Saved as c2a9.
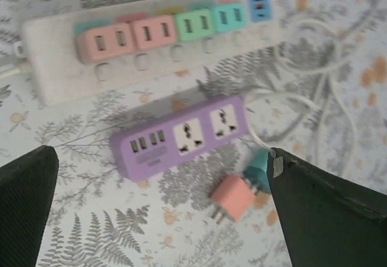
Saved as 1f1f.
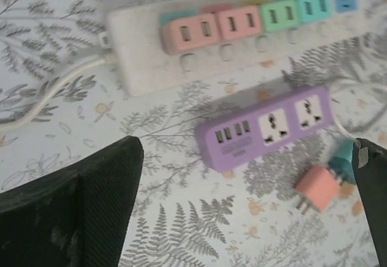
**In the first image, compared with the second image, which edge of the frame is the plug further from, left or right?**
Right.

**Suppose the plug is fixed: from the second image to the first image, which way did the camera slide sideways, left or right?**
Right.

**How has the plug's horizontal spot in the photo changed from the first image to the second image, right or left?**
Right.

